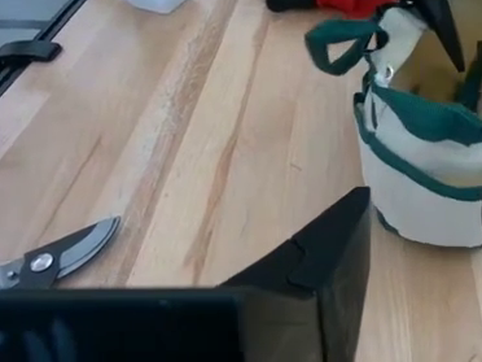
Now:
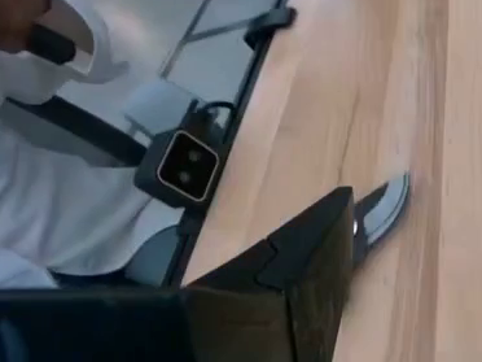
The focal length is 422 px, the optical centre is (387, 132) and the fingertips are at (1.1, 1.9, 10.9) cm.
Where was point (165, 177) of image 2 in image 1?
out of view
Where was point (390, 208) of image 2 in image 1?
[91, 246]
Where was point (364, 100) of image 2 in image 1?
[104, 145]
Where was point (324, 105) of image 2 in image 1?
[61, 145]
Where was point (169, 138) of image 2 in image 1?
out of view
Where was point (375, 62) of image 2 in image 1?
[125, 115]
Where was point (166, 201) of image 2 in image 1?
out of view
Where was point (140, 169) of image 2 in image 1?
out of view
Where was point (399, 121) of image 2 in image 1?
[130, 169]
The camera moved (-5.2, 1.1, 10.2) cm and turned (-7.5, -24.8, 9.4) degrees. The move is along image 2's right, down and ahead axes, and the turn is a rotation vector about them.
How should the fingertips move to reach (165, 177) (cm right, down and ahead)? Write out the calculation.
In image 1: out of view, so can't triangulate
Depth by eye ≈ 29.2 cm
Right of the camera = (x - centre x) · depth / focal length = (165 - 387) · 29.2 / 422 = -15.4 cm
Down from the camera = (y - centre y) · depth / focal length = (177 - 132) · 29.2 / 422 = 3.1 cm
Offset = (right, down, depth) - fingertips = (-15.4, 3.1, 29.2) - (1.1, 1.9, 10.9) = (-16.5, 1.2, 18.3) cm
Between the fingers? no
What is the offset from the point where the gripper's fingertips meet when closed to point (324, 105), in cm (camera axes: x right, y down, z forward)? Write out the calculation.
In image 1: (61, 145)
Lens distortion: small, but the point shifts too little to triangulate reliably
Depth by eye ≈ 33.4 cm
Right of the camera = (x - centre x) · depth / focal length = (324 - 387) · 33.4 / 422 = -5.0 cm
Down from the camera = (y - centre y) · depth / focal length = (105 - 132) · 33.4 / 422 = -2.1 cm
Offset = (right, down, depth) - fingertips = (-5.0, -2.1, 33.4) - (1.1, 1.9, 10.9) = (-6.1, -4.0, 22.5) cm
Between the fingers? no
